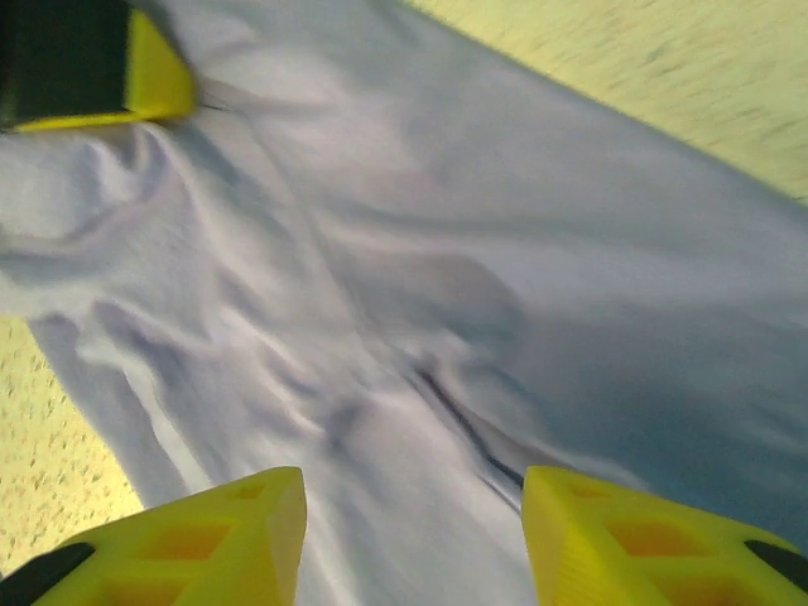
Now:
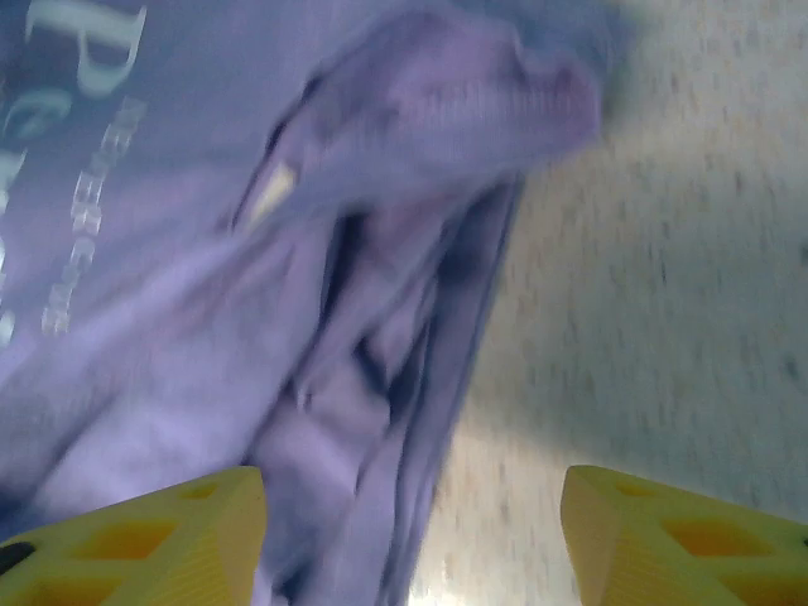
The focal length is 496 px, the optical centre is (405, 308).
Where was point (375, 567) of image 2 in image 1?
out of view
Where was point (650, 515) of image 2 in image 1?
on the gripper
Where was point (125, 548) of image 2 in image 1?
on the gripper
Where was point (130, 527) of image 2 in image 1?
on the gripper
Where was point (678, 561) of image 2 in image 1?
on the gripper
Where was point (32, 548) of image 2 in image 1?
on the gripper
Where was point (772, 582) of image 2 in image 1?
on the gripper
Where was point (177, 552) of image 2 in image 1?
on the gripper
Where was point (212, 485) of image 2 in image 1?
on the gripper
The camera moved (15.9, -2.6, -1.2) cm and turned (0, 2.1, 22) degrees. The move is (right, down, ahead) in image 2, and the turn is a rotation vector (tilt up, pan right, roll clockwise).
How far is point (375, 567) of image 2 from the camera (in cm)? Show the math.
In image 1: out of view, so can't triangulate
Estimated depth ≈ 14.6 cm
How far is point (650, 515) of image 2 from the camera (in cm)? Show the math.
In image 1: it moves with the camera, so can't triangulate
Estimated depth ≈ 7.0 cm
